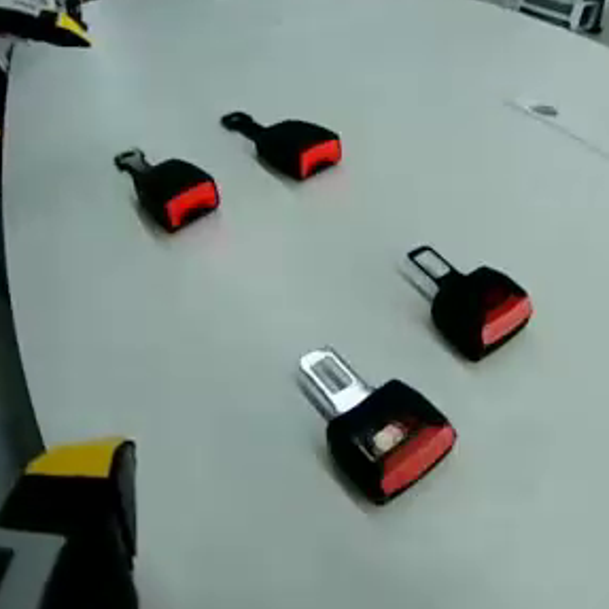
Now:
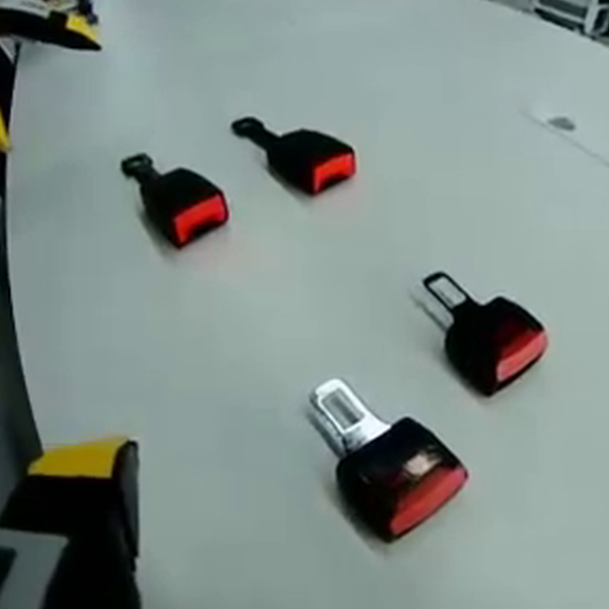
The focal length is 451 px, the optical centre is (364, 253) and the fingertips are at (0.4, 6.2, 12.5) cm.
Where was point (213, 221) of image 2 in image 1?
[204, 207]
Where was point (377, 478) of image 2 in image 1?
[367, 439]
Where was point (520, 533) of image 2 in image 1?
[511, 494]
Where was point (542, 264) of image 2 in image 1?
[529, 240]
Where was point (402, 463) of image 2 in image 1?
[391, 424]
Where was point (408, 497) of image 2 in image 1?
[398, 457]
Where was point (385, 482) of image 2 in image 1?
[374, 443]
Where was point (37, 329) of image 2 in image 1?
[34, 318]
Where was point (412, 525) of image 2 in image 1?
[403, 486]
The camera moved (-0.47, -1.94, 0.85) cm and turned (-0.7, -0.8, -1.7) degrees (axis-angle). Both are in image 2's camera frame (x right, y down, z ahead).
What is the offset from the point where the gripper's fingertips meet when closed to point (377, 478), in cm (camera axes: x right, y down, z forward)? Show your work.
In image 1: (367, 439)
Lens distortion: too large to triangulate
Depth by eye ≈ 18.1 cm
Right of the camera ≈ 0.6 cm
Down from the camera ≈ 9.9 cm
From the fingertips = (right, down, depth) - fingertips = (0.6, 9.9, 18.1) - (0.4, 6.2, 12.5) = (0.2, 3.7, 5.6) cm
Is that point where the fingertips would close? no
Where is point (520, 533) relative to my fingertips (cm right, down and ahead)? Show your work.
In image 1: (511, 494)
Lens distortion: too large to triangulate
Depth by eye ≈ 18.4 cm
Right of the camera ≈ 7.8 cm
Down from the camera ≈ 14.1 cm
From the fingertips = (right, down, depth) - fingertips = (7.8, 14.1, 18.4) - (0.4, 6.2, 12.5) = (7.4, 7.9, 5.9) cm
Is that point where the fingertips would close? no
